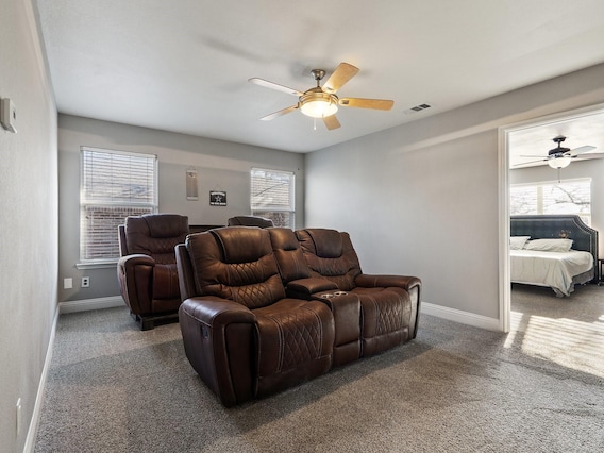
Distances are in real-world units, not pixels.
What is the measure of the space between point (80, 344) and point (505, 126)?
15.7ft

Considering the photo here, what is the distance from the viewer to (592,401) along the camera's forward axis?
1.97 metres

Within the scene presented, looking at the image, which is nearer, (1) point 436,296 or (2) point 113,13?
(2) point 113,13

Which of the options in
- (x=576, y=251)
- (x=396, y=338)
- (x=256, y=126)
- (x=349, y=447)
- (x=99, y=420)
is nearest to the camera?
(x=349, y=447)

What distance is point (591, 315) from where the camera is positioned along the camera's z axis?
3.90 metres

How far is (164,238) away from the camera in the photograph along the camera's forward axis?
4.25 metres

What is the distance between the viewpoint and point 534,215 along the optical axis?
6.79 m

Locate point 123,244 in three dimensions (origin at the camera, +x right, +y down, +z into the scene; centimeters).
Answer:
(-221, 22, 404)

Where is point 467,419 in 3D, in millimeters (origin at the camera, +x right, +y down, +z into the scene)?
(970, 1130, 1816)

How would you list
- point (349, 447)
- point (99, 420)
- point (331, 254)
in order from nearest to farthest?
point (349, 447)
point (99, 420)
point (331, 254)

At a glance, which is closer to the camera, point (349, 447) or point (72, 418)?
point (349, 447)

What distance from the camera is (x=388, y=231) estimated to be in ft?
14.9

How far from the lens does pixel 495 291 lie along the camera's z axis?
3355mm

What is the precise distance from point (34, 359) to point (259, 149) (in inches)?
176

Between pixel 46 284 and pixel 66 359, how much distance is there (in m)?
0.67

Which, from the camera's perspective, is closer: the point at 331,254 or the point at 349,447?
the point at 349,447

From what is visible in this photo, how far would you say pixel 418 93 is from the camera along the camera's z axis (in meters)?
3.32

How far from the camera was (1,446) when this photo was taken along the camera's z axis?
3.60 ft

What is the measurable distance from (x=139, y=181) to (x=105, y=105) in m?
1.15

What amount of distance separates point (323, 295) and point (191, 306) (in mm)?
992

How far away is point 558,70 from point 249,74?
2815 mm

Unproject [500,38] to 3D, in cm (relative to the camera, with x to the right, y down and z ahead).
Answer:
(149, -141, 231)

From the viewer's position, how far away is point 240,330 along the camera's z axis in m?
1.90
